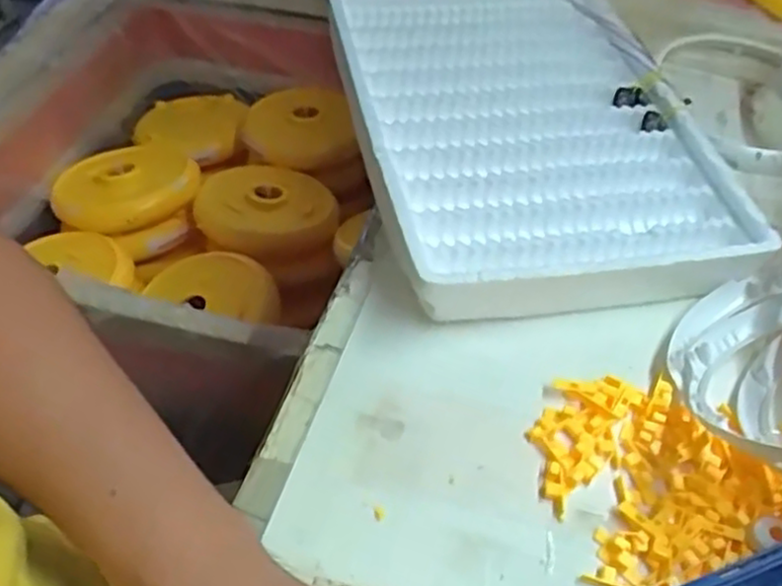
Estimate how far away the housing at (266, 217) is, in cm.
95.0
